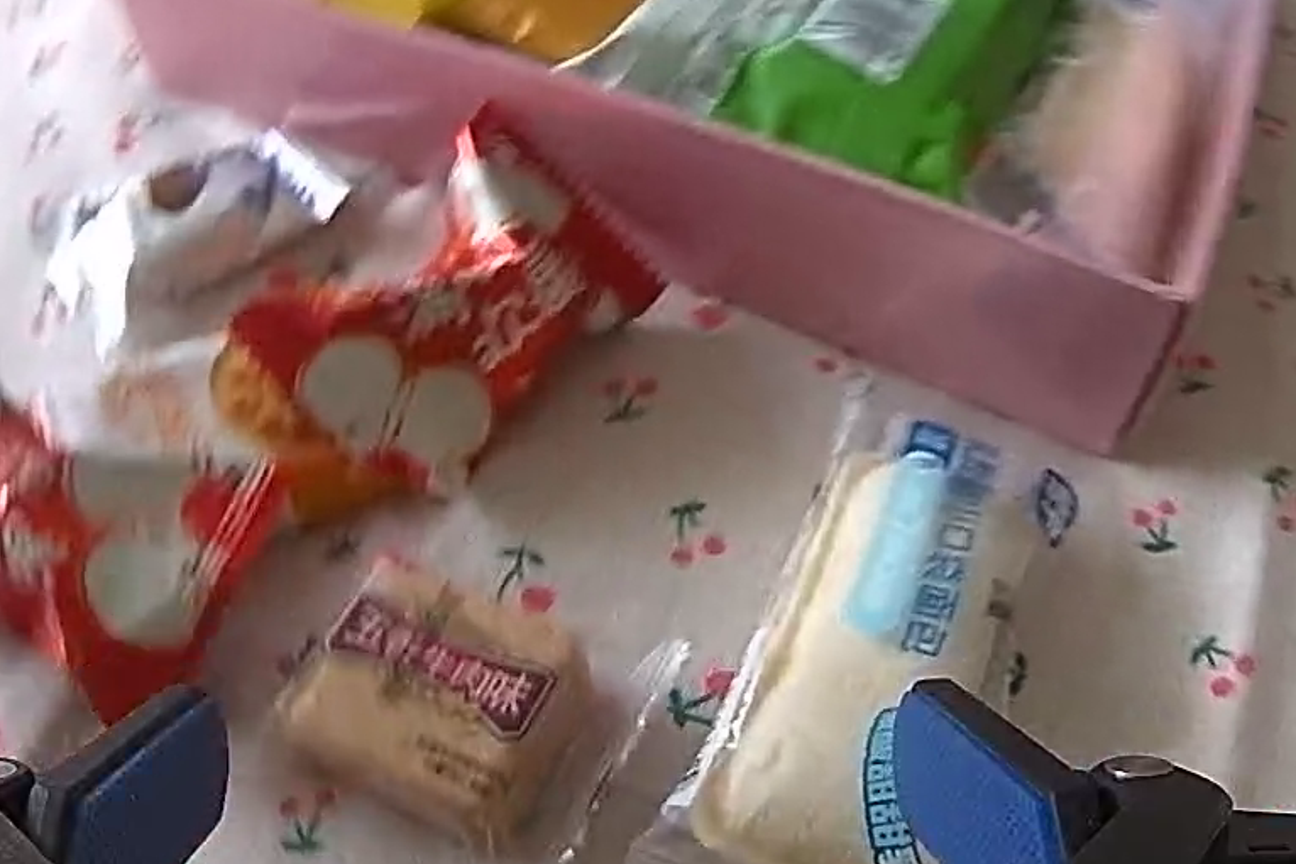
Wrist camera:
<question>Give your best guess for how wide the tan wrapped biscuit bar is. In mm, please. No need to be exact. Number only.</question>
<answer>43</answer>
<question>Looking at this photo, is the tan wrapped biscuit bar or the pink cardboard box farther from where the picture was taken?</question>
<answer>pink cardboard box</answer>
<question>How far is it from the tan wrapped biscuit bar @ x=430, y=695 over to the pink cardboard box @ x=897, y=283 in mm? No need to be exact. Number only.</question>
<answer>110</answer>
